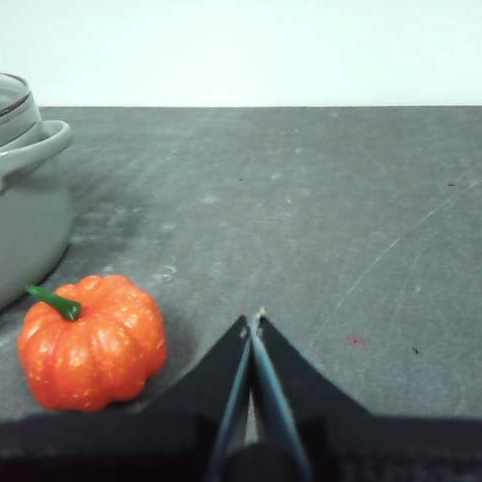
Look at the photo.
Prompt: If this photo were cropped to just its right half, would most of the orange pumpkin survive the crop?
Response: no

Prompt: Suppose the lens faces north horizontally: is the orange pumpkin more to the west or east of the image centre?
Response: west

